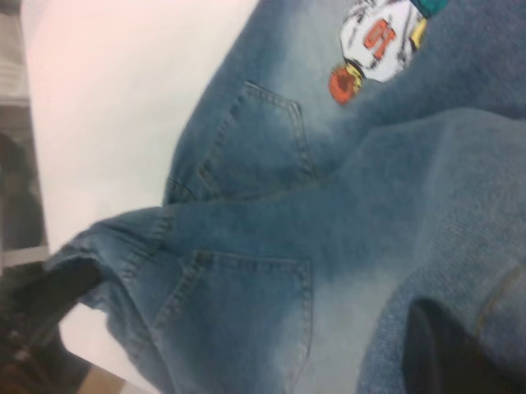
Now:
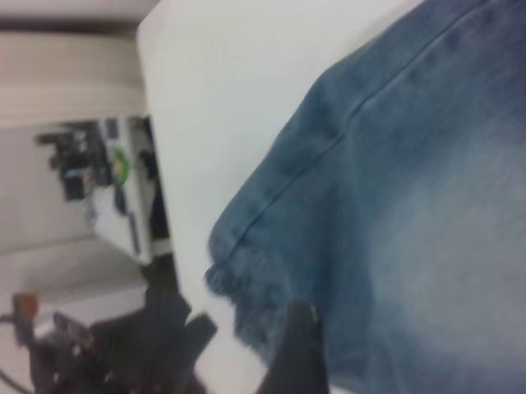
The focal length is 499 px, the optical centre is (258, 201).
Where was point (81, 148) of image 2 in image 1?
out of view
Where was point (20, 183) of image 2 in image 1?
out of view
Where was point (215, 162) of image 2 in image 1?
[105, 109]
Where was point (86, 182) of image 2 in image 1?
out of view
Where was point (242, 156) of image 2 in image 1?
[135, 95]
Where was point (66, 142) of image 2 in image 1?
out of view
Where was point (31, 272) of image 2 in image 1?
out of view
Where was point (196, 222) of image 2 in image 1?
[79, 175]
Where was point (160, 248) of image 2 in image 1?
[11, 257]
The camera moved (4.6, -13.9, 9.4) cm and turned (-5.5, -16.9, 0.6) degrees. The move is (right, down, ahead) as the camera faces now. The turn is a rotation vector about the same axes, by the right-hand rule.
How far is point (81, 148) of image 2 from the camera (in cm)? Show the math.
Match in image 1: out of view, so can't triangulate
Estimated depth ≈ 236.8 cm
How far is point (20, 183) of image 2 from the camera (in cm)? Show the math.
Match in image 1: out of view, so can't triangulate
Estimated depth ≈ 280.7 cm
